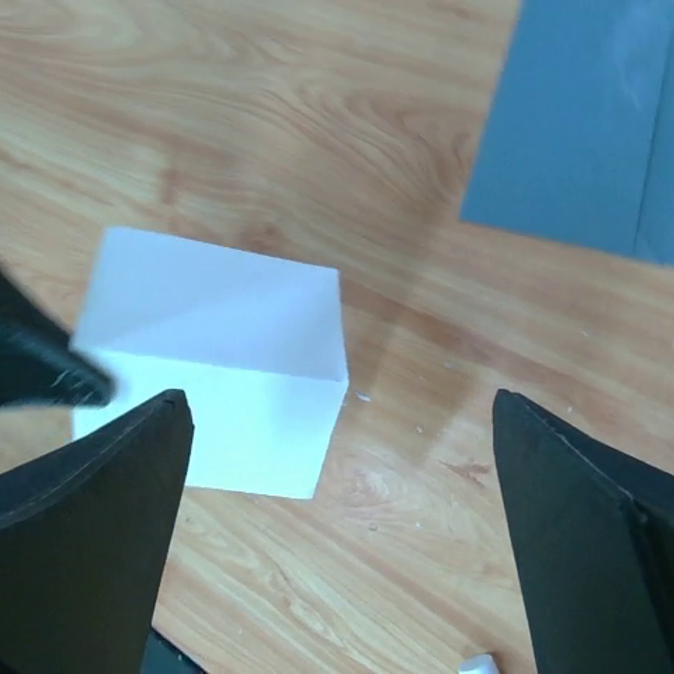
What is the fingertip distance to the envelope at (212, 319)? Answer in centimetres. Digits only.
10.9
